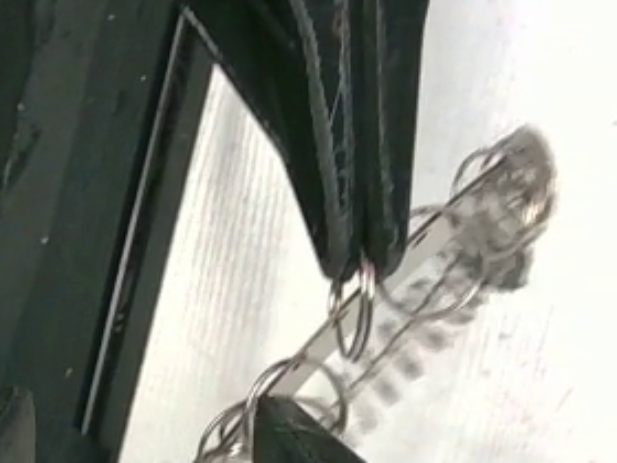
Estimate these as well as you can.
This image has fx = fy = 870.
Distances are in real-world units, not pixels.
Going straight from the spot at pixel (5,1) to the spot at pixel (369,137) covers 0.329 m.
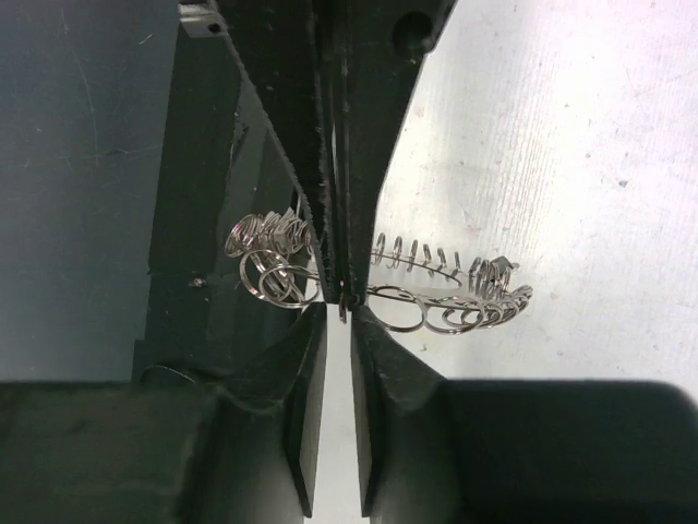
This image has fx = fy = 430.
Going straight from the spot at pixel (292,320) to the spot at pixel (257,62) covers 0.307 m.
